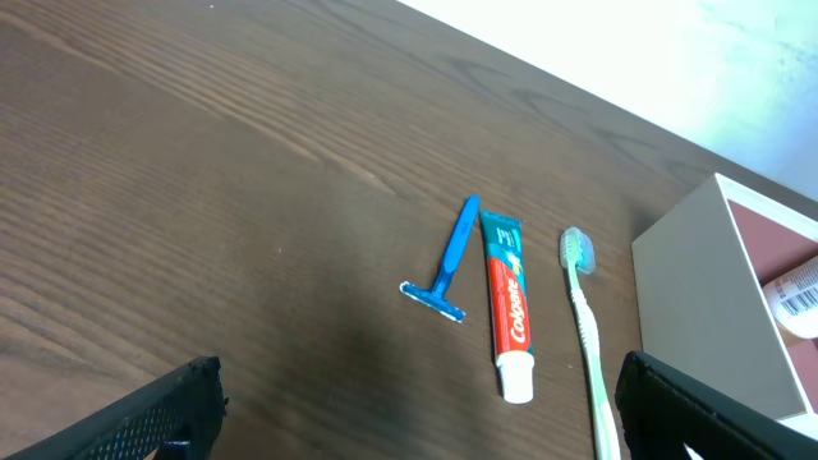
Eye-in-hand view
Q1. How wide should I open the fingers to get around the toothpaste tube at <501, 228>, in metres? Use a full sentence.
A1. For the toothpaste tube at <501, 228>, the width is 0.021 m.

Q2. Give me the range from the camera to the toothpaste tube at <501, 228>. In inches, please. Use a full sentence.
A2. Relative to the camera, the toothpaste tube at <501, 228> sits at a depth of 12.4 in.

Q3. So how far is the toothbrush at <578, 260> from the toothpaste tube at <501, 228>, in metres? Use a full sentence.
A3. As the crow flies, the toothbrush at <578, 260> to the toothpaste tube at <501, 228> is 0.067 m.

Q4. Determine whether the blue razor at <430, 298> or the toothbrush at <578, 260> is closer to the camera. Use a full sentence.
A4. Of the blue razor at <430, 298> and the toothbrush at <578, 260>, the shallower in depth is the blue razor.

